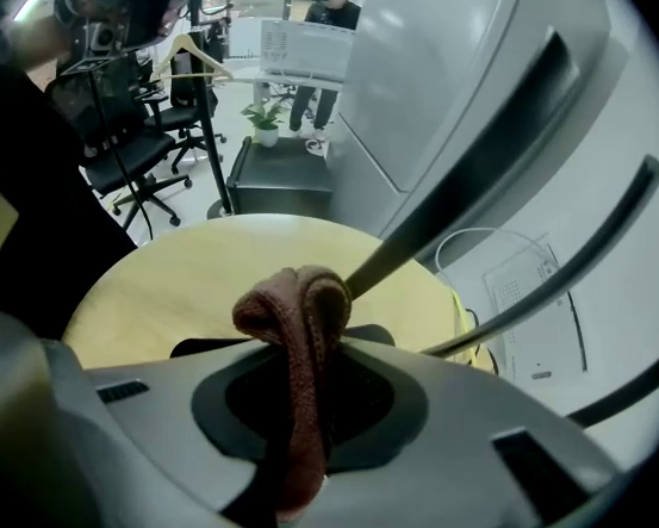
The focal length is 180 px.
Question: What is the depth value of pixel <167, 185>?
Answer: Around 87.3cm

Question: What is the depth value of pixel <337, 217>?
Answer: Around 70.1cm

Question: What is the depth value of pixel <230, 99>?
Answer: Around 181.3cm

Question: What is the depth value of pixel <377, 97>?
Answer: Around 35.1cm

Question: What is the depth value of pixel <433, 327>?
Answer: Around 21.5cm

